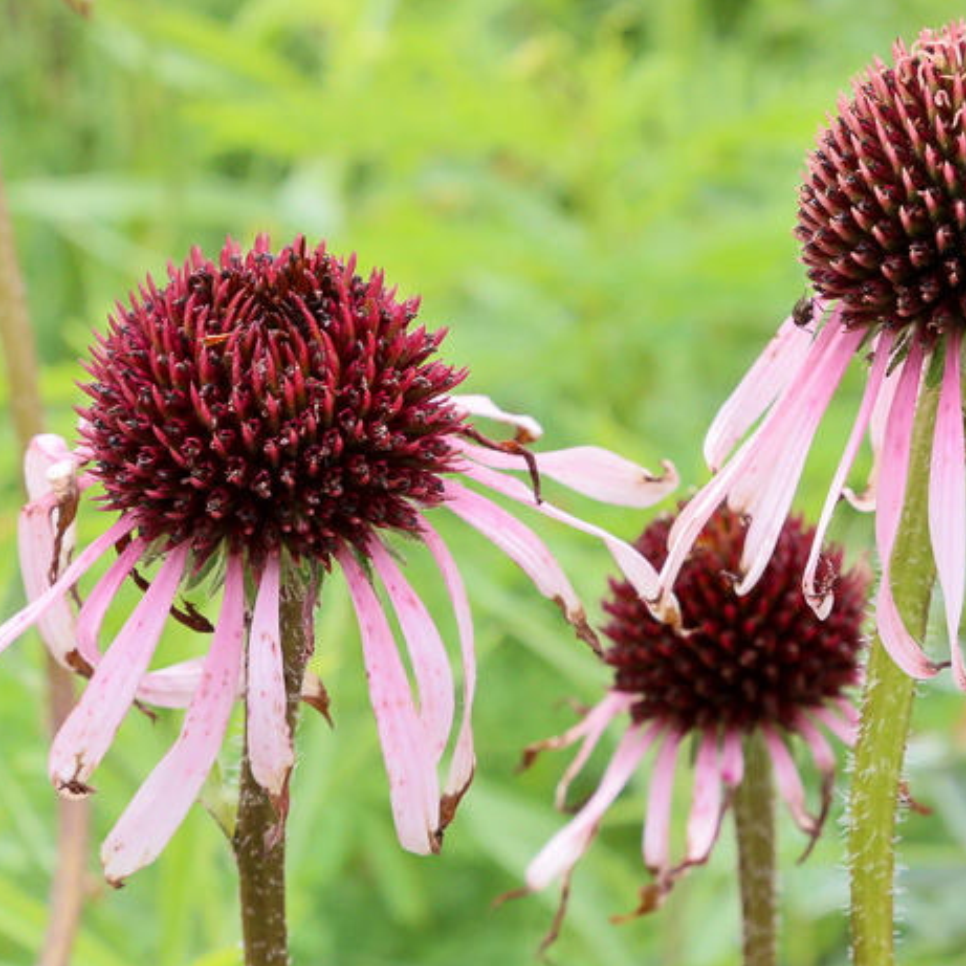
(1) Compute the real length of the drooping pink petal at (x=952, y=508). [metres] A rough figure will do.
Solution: Approx. 0.03m
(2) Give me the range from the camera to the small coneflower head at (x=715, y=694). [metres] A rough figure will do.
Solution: Approx. 0.25m
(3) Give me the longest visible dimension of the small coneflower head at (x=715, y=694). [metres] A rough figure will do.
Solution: Approx. 0.05m
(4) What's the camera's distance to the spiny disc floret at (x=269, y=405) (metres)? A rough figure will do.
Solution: Approx. 0.22m
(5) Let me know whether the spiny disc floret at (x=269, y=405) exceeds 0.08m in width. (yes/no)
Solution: No
